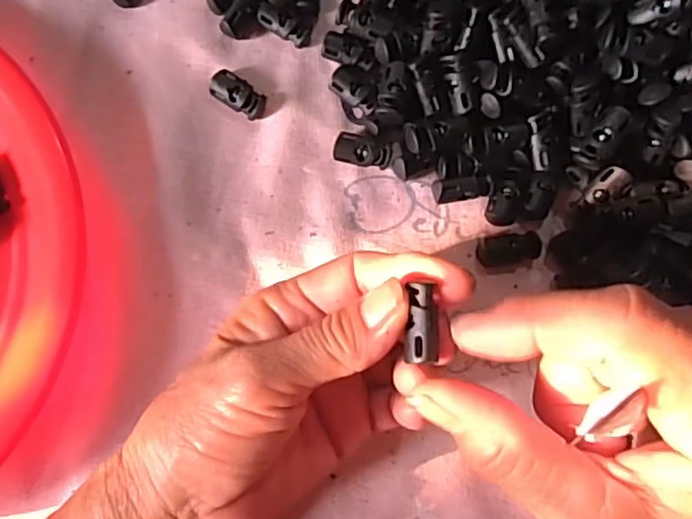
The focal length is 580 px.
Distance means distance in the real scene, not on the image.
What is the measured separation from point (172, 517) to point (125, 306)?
9.8 centimetres

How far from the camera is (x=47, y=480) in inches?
9.53

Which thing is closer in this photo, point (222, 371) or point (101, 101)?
point (222, 371)

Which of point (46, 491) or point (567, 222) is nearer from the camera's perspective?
point (46, 491)

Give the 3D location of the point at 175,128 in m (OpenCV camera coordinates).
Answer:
(-0.082, -0.063, 0.273)

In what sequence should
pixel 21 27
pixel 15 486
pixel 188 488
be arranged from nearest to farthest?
pixel 188 488, pixel 15 486, pixel 21 27

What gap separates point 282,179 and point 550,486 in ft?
0.571

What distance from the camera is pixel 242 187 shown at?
0.278 meters

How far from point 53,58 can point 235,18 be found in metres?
0.090

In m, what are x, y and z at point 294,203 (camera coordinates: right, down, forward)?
(-0.026, -0.027, 0.281)

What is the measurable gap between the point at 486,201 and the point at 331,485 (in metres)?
0.153

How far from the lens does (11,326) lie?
241 millimetres

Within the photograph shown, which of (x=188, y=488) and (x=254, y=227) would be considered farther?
(x=254, y=227)

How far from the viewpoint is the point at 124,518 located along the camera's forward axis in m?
0.195

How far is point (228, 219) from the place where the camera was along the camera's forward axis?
27.2cm

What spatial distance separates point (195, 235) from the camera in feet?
0.871

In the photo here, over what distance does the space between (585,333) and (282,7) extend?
8.34 inches

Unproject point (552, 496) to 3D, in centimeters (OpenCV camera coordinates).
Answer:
(5.8, 6.8, 17.3)

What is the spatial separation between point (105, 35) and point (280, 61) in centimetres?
8.8

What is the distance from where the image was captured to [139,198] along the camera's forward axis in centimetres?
26.1

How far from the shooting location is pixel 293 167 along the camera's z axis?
0.928 feet

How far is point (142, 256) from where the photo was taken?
0.258m

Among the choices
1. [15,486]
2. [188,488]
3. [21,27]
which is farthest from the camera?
[21,27]
